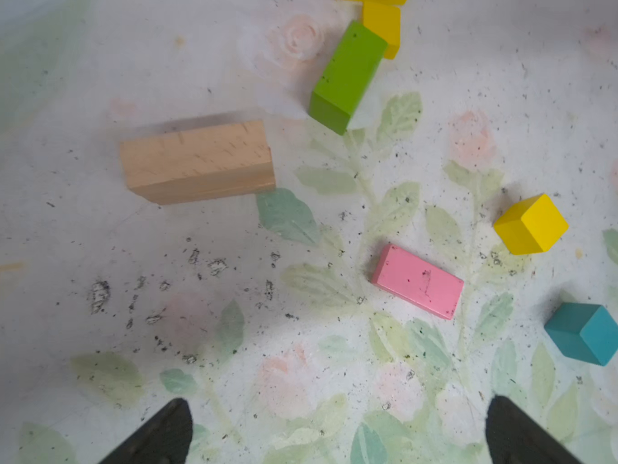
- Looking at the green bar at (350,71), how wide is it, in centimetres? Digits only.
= 2.9
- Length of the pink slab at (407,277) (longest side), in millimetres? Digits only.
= 63
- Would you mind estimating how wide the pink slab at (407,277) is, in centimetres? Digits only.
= 2.9
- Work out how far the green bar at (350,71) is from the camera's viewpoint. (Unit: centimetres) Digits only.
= 20.4
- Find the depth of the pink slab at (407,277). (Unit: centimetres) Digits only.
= 21.0
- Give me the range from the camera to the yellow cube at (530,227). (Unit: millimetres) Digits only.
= 216
